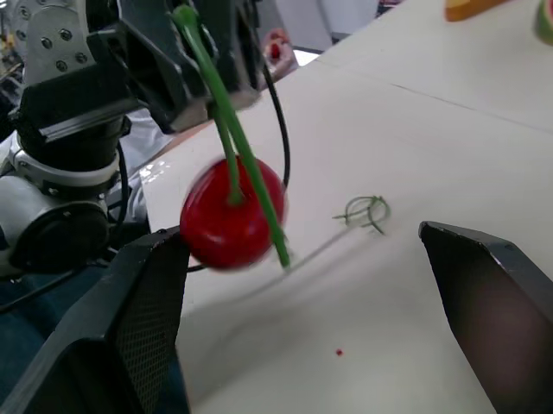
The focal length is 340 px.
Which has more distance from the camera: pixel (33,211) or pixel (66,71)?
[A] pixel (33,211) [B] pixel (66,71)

A

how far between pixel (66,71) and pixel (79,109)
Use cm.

1.8 cm

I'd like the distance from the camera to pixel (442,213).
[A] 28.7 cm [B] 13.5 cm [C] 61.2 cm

A

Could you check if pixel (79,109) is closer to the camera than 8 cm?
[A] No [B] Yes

A

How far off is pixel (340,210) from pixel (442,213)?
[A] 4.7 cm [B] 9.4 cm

B

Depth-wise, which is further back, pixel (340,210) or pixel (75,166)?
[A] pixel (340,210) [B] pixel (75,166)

A

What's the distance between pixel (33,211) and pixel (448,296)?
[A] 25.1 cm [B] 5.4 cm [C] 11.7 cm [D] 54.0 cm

A

